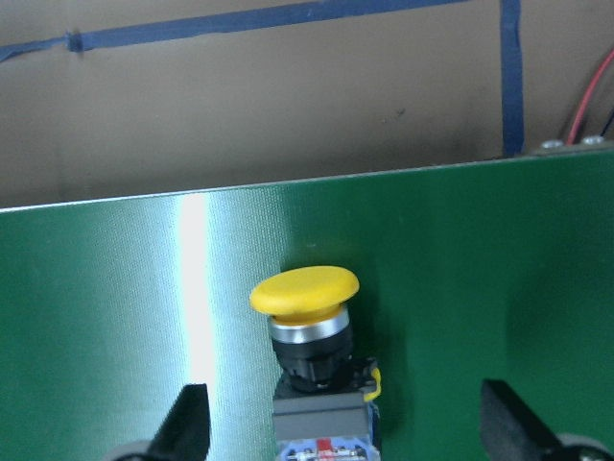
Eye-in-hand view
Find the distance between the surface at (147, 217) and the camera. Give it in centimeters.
18.6 cm.

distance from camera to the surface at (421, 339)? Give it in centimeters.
17.3 cm.

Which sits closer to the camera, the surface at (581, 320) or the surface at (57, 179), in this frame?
The surface at (581, 320).

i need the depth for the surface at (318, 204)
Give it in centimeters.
17.4 cm.

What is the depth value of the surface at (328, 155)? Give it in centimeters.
24.2 cm.

